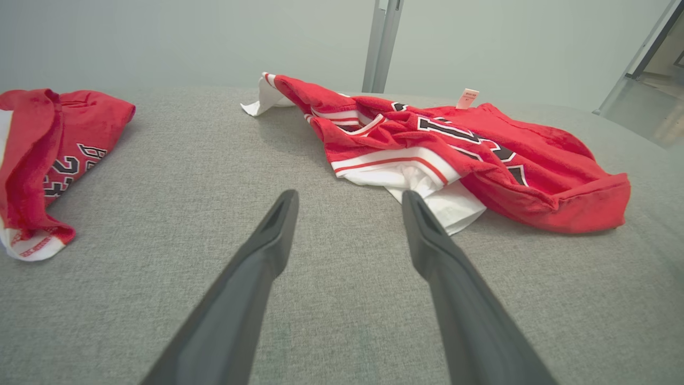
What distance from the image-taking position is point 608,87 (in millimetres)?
937

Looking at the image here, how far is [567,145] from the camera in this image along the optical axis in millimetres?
306

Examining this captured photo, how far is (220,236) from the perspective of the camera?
0.186 meters

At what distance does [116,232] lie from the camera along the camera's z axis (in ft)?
0.583

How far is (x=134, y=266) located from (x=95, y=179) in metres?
0.106

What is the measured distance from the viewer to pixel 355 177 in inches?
9.51

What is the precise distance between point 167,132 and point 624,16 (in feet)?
4.256

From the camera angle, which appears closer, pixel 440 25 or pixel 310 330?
pixel 310 330

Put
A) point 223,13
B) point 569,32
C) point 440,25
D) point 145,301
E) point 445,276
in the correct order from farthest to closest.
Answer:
point 569,32
point 440,25
point 223,13
point 145,301
point 445,276

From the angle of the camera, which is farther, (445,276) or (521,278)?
(521,278)

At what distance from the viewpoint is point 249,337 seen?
0.066 meters

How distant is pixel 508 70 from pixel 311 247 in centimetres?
93.4

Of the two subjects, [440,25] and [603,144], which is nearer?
[603,144]

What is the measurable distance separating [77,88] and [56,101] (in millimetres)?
583

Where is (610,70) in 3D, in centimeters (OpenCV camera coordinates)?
(97.6, -40.8, 89.3)

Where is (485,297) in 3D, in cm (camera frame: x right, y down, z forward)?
(3.5, 2.8, 6.2)

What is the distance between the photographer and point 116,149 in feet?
0.803

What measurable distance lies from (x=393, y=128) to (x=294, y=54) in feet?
1.740

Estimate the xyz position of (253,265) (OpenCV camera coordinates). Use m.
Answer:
(-0.025, 0.023, 0.072)

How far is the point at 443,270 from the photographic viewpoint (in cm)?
7.1

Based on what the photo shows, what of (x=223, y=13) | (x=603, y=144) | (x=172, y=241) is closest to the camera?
(x=172, y=241)

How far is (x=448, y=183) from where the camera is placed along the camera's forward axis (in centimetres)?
21.1

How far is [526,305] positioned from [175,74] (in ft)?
2.595
